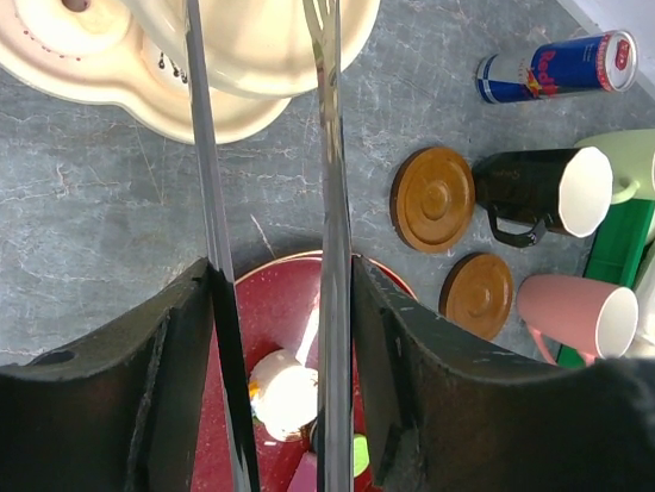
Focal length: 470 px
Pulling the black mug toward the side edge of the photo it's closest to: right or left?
right
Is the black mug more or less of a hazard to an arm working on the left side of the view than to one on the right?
less
